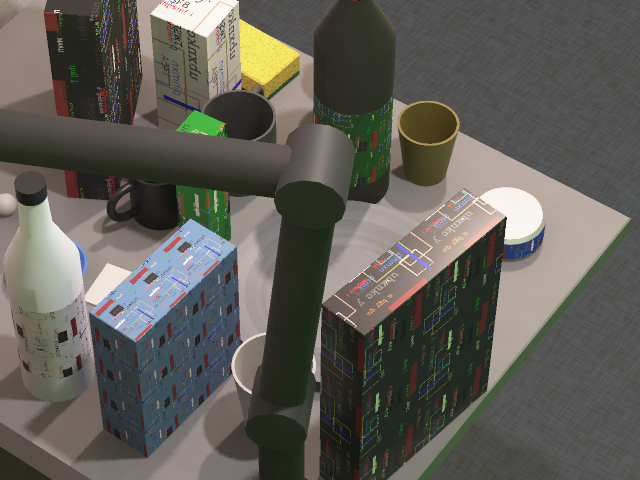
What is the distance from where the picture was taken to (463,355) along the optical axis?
2062 millimetres

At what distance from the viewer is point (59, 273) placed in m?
2.010

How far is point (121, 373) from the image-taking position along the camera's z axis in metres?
2.020

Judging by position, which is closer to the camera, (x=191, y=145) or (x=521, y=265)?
(x=191, y=145)

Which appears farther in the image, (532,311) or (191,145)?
(532,311)

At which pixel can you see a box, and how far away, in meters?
(409, 341), 1.941 meters

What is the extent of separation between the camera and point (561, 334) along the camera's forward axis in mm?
3125

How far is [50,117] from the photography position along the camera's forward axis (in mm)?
1698

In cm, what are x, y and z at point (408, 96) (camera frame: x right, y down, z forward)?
(14.9, -24.2, 345.4)

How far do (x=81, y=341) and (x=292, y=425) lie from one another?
322 mm

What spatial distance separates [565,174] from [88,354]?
1385mm

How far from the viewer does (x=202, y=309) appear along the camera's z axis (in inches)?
80.44

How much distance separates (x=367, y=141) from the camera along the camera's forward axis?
2.247 meters

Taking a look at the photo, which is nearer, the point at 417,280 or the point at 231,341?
the point at 417,280

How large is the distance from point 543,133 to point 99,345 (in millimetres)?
1532

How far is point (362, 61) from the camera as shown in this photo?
2.152m

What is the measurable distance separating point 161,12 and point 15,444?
25.00 inches

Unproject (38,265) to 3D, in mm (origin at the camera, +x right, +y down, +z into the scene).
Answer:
(-275, 25, 1999)
